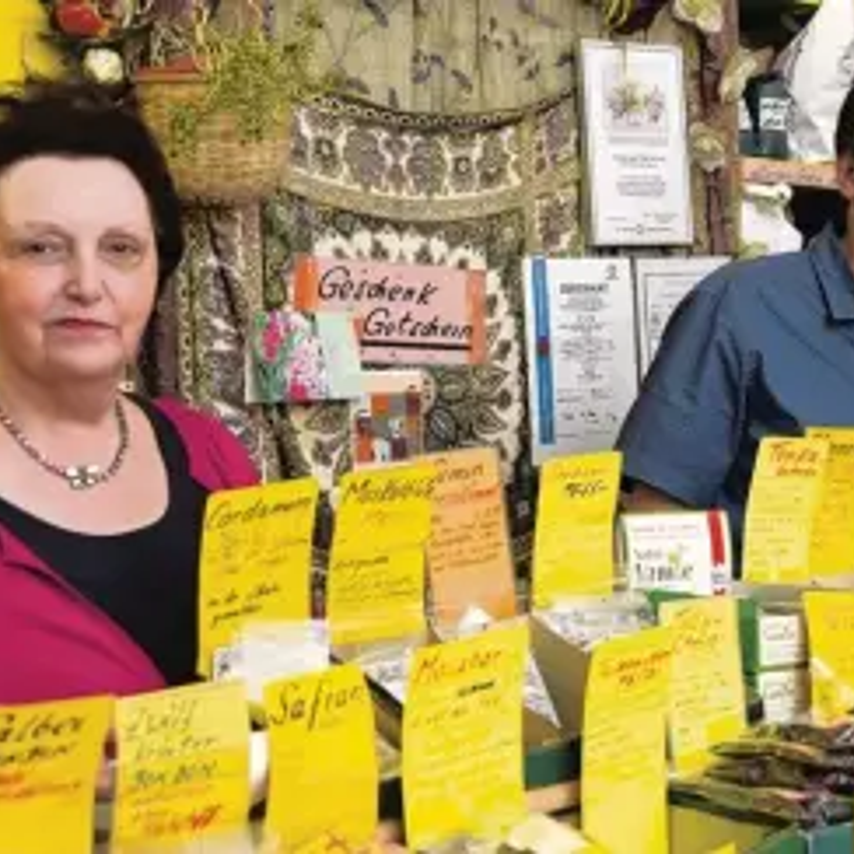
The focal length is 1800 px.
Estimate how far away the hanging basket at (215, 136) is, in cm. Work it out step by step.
Endpoints: (143, 114), (292, 114)
Actual span ≈ 24.1 cm
Apparent span = 292 - 143 = 149 px
Depth = focal length · actual span / apparent span = 1800 · 24.1 / 149 = 291.1 cm
